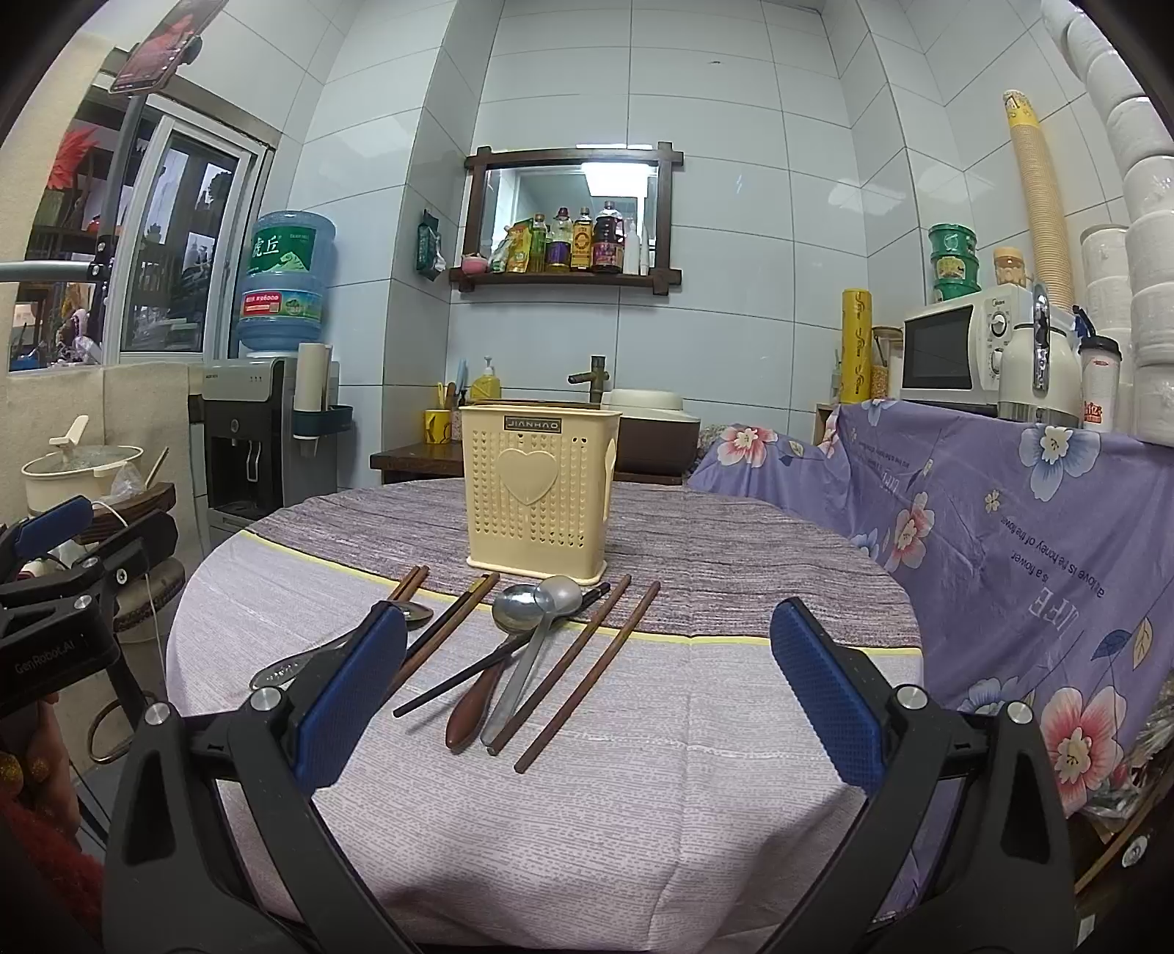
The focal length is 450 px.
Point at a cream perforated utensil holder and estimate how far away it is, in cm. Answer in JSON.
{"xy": [540, 465], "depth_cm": 39.2}
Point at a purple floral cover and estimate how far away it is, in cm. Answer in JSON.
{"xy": [943, 505], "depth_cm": 61.5}
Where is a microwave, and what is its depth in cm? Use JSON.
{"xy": [952, 339], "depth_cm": 73.3}
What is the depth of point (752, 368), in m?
1.395
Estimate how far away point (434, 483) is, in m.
0.772
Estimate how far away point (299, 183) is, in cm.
105.8
